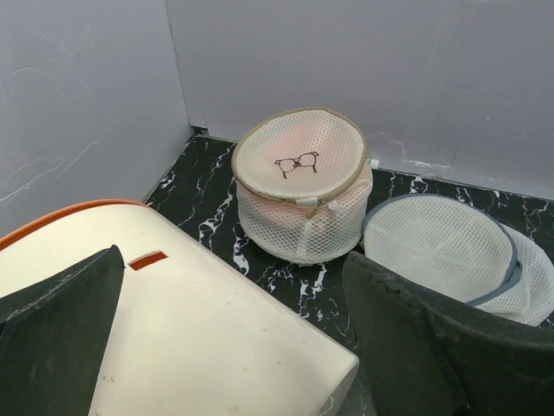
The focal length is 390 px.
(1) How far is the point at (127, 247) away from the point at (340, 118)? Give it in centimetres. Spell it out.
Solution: thirty-six centimetres
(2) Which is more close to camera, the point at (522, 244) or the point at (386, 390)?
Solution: the point at (386, 390)
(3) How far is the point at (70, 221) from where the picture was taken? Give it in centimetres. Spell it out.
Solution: twenty centimetres
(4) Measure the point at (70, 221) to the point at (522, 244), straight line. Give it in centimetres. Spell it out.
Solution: forty-six centimetres
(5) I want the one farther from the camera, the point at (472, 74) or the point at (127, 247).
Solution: the point at (472, 74)
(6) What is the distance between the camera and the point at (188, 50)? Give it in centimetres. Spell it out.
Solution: sixty centimetres
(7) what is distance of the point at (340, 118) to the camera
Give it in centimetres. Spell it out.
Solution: fifty centimetres
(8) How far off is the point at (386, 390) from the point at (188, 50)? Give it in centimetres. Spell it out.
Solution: sixty centimetres
